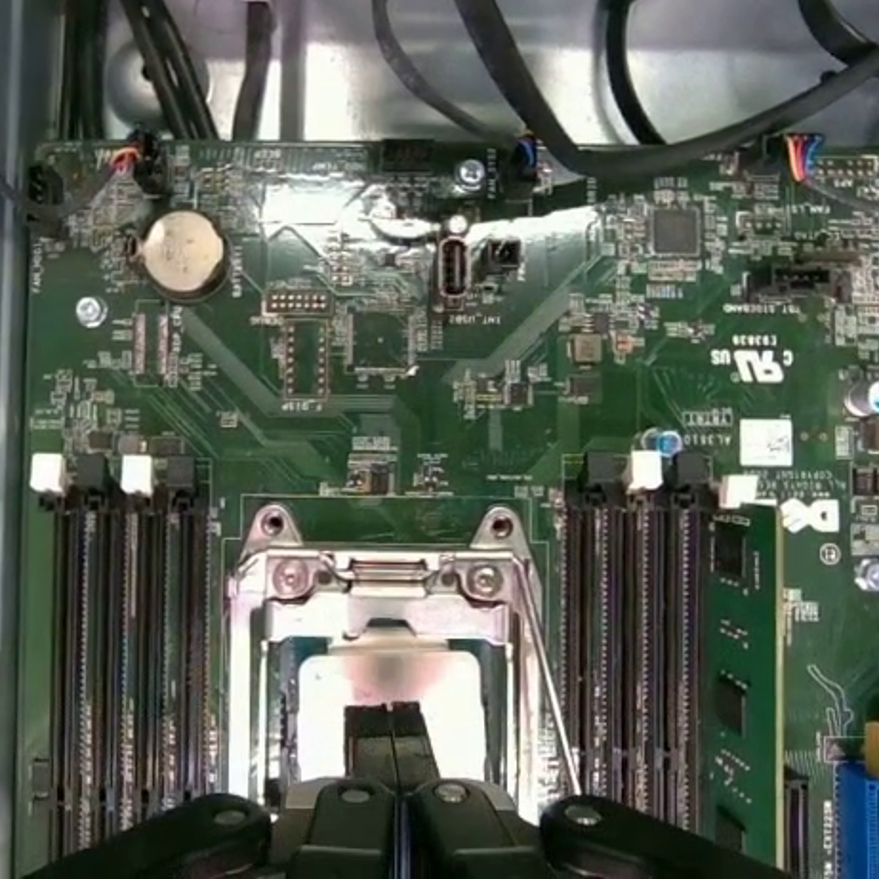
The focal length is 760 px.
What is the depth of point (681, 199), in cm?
19.0
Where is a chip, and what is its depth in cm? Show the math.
Position in the image: (675, 225)
Edge pixels: (653, 231), (700, 231)
Apparent size = 700 - 653 = 47 px
Real size ≈ 1.2 cm
Depth = focal length * real size / apparent size = 760 * 1.2 / 47 = 19.4 cm
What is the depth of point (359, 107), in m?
0.205
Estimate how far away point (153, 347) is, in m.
0.188
